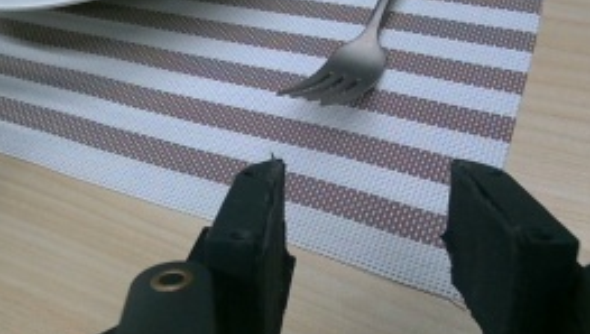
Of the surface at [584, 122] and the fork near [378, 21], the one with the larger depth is the fork near [378, 21].
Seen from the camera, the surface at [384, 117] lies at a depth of 18.0 cm.
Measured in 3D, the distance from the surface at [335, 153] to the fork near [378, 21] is 6.7 cm.
